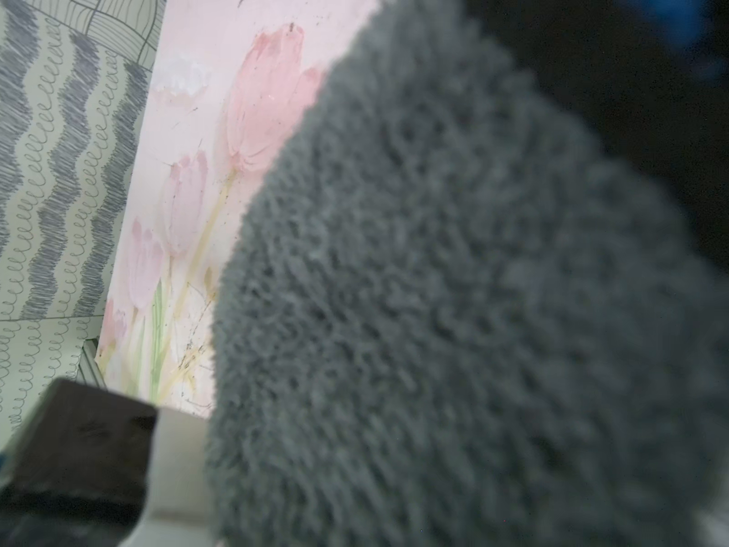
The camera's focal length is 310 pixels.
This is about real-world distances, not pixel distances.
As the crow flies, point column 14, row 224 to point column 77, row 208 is 64 millimeters.
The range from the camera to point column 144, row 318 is 324 millimeters.
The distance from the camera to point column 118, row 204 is 404 millimeters.
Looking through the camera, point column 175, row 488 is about 65 millimeters away.
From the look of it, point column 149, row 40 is 363 millimeters from the camera.
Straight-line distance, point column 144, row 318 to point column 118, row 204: 193 millimeters.
